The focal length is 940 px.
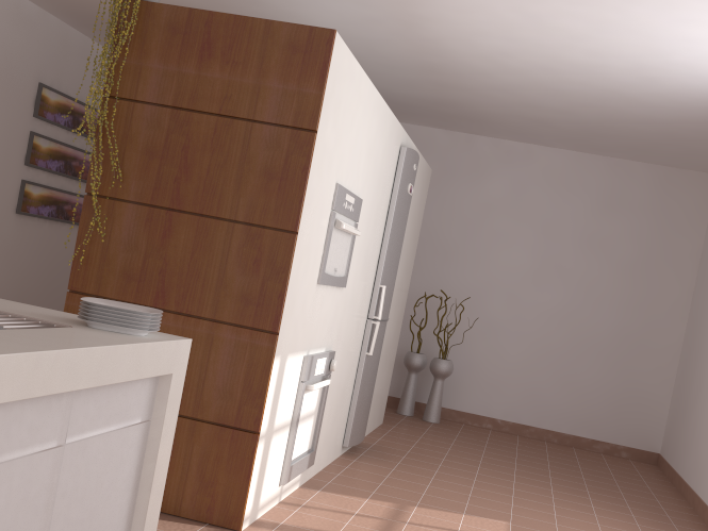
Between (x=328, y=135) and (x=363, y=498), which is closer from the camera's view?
(x=328, y=135)

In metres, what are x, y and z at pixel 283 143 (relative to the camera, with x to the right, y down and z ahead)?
(-0.27, -0.48, 3.72)

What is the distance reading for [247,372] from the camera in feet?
12.2

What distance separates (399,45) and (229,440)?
2982 mm

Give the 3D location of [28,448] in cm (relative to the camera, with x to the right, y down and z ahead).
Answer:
(-71, 40, 206)

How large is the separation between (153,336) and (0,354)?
0.88 meters

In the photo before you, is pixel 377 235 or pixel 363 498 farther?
pixel 377 235

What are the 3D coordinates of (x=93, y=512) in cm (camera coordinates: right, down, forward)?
(-68, 65, 245)

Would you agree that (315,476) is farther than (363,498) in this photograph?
Yes

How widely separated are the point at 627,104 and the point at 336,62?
294 centimetres

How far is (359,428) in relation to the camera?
5.78 meters

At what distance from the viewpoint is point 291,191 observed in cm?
371

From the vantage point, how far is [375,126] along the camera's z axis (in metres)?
4.82

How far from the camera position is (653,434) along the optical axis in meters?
7.91

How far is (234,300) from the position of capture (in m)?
3.73

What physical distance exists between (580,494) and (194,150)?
3.49 metres

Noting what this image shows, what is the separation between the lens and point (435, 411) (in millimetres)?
7853

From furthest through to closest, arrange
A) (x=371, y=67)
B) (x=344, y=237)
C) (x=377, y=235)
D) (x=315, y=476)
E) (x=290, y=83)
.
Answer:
1. (x=371, y=67)
2. (x=377, y=235)
3. (x=315, y=476)
4. (x=344, y=237)
5. (x=290, y=83)

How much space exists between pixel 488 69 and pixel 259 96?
2.55 meters

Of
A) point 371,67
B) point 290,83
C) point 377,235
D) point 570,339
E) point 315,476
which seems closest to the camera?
point 290,83

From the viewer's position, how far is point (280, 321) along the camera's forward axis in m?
3.70

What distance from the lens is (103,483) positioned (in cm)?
249

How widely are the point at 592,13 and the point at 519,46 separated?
0.83 m
